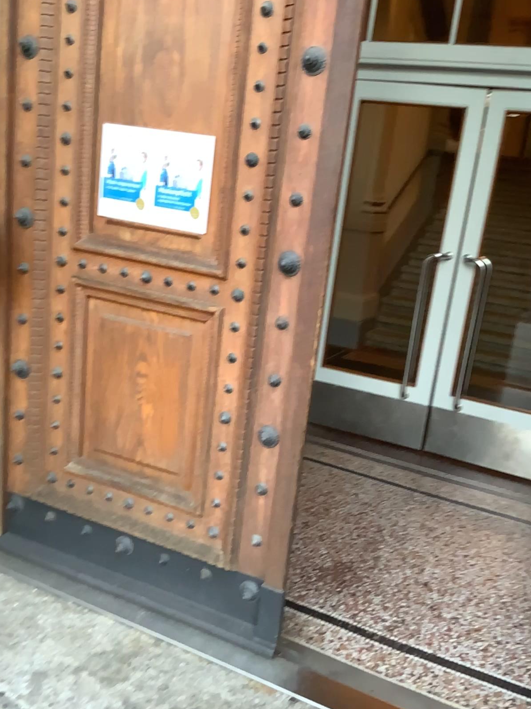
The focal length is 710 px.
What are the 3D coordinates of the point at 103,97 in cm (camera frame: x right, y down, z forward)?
(-54, -86, 238)

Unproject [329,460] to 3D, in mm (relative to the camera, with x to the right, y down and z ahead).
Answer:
(384, 632, 4238)

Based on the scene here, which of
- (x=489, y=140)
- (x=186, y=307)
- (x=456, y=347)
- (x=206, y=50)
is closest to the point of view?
(x=206, y=50)

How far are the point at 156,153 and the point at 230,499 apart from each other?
1.18 meters

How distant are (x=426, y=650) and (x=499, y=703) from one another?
0.32m

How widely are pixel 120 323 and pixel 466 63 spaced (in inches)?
105

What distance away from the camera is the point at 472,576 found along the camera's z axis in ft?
10.2

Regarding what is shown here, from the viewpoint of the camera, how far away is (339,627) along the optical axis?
264 cm

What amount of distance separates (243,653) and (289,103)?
5.80 ft

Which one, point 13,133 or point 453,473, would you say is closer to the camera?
point 13,133

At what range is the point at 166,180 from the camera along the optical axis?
7.65ft

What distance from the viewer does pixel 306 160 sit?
6.78ft

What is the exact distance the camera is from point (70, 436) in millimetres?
2699

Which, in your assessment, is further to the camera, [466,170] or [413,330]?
[413,330]

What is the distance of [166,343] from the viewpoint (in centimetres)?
244

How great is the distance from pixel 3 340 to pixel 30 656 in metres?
1.11

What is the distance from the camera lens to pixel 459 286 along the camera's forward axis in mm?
4208

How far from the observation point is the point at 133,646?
2.39m

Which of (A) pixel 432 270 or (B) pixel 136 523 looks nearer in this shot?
(B) pixel 136 523

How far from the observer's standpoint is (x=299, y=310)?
217cm

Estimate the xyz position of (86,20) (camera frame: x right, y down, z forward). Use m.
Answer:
(-0.58, -1.09, 2.33)

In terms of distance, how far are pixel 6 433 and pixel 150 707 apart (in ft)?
3.80

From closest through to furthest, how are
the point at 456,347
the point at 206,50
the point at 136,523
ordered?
the point at 206,50 → the point at 136,523 → the point at 456,347
